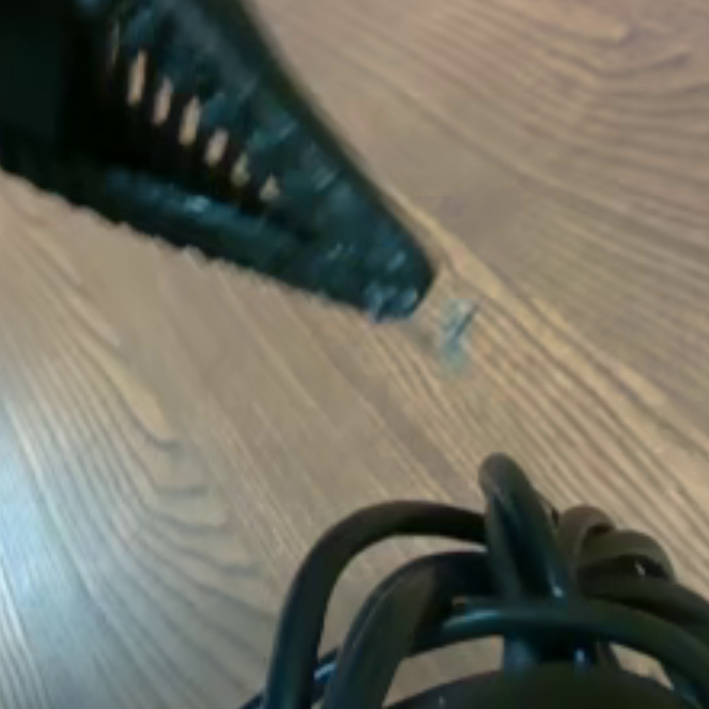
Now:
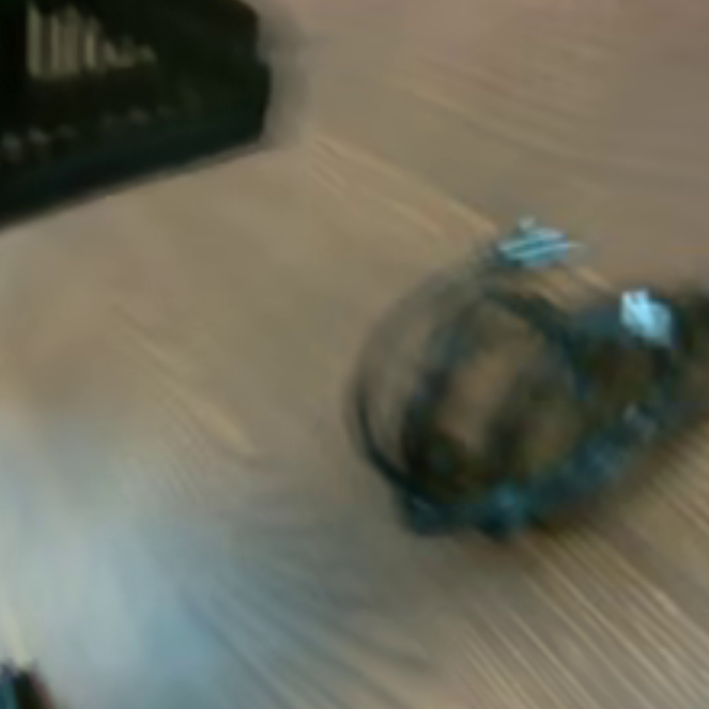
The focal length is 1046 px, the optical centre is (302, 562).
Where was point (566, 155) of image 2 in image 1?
[547, 183]
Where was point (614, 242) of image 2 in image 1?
[587, 287]
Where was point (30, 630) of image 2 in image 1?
out of view
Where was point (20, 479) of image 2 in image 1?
out of view
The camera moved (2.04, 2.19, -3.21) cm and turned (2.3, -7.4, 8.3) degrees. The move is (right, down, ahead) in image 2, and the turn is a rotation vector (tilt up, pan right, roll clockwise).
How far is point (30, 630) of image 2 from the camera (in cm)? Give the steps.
In image 1: out of view, so can't triangulate
Depth by eye ≈ 65.1 cm
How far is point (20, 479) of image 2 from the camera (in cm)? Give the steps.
In image 1: out of view, so can't triangulate
Depth by eye ≈ 74.4 cm
